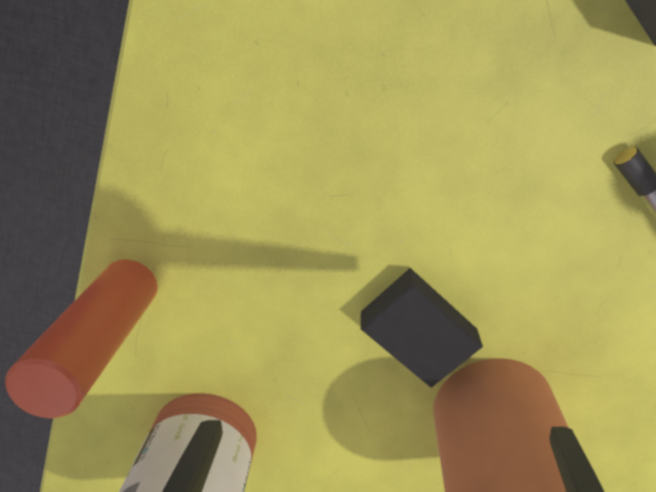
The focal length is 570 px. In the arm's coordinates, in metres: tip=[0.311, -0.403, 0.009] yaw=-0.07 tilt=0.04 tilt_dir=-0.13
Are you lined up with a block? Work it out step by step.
Block: at (420, 328)
Spot straight below the gripper: (380, 274)
Error right in the picture ≈ 0.017 m
Error up in the picture ≈ -0.018 m
Picture right, in the arm's axes = (cos(yaw), sin(yaw)) = (cos(-0.07), sin(-0.07)) = (0.998, -0.070)
Picture up, in the arm's axes = (-sin(yaw), cos(yaw)) = (0.070, 0.998)
Move = error right × picture right + error up × picture up = 0.017 × (0.998, -0.070) + (-0.018) × (0.070, 0.998) = (0.016, -0.019) m
Target = tip + move = (0.311, -0.403) + (0.016, -0.019) = (0.327, -0.422) m
Length of the move = √(0.016² + (-0.019)²) = 0.025 m
Lined up (within 0.02 m)? 0.025 ≥ 0.02, so no
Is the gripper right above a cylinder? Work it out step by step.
Cylinder: at (497, 428)
Spot straight below the gripper: (380, 274)
Error right in the picture ≈ 0.046 m
Error up in the picture ≈ -0.047 m
Picture right, in the arm's axes = (cos(yaw), sin(yaw)) = (cos(-0.07), sin(-0.07)) = (0.998, -0.070)
Picture up, in the arm's axes = (-sin(yaw), cos(yaw)) = (0.070, 0.998)
Move = error right × picture right + error up × picture up = 0.046 × (0.998, -0.070) + (-0.047) × (0.070, 0.998) = (0.043, -0.050) m
Target = tip + move = (0.311, -0.403) + (0.043, -0.050) = (0.354, -0.453) m
Length of the move = √(0.043² + (-0.050)²) = 0.066 m
Lined up (within 0.02 m)? 0.066 ≥ 0.02, so no
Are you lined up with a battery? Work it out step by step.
Battery: at (653, 193)
Spot straight below the gripper: (380, 274)
Error right in the picture ≈ 0.107 m
Error up in the picture ≈ 0.042 m
Picture right, in the arm's axes = (cos(yaw), sin(yaw)) = (cos(-0.07), sin(-0.07)) = (0.998, -0.070)
Picture up, in the arm's axes = (-sin(yaw), cos(yaw)) = (0.070, 0.998)
Move = error right × picture right + error up × picture up = 0.107 × (0.998, -0.070) + 0.042 × (0.070, 0.998) = (0.110, 0.034) m
Target = tip + move = (0.311, -0.403) + (0.110, 0.034) = (0.421, -0.369) m
Length of the move = √(0.110² + 0.034²) = 0.115 m
Lined up (within 0.02 m)? 0.115 ≥ 0.02, so no
